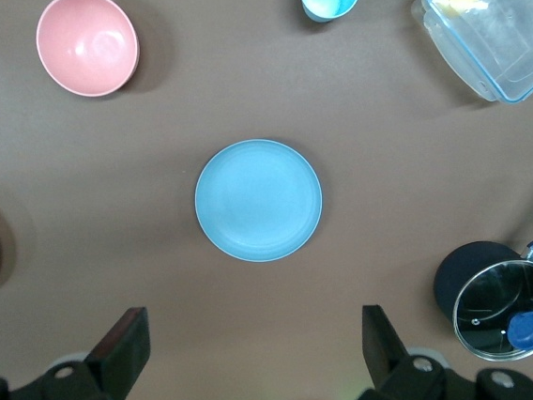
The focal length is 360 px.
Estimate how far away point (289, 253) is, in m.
0.584
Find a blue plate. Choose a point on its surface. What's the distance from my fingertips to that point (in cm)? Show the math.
Where the fingertips would meet: at (257, 311), depth ≈ 16.4 cm
Blue plate: at (258, 200), depth ≈ 58.5 cm
Ahead = object depth - fingertip depth = 58.5 - 16.4 = 42.1 cm
Right of the fingertips ≈ -2.5 cm
Down from the fingertips ≈ -2.5 cm
Total distance = √(ahead² + right² + down²) = √(42.1² + (-2.5)² + (-2.5)²) = 42.2 cm
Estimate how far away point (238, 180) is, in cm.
58.0
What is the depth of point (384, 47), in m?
0.539
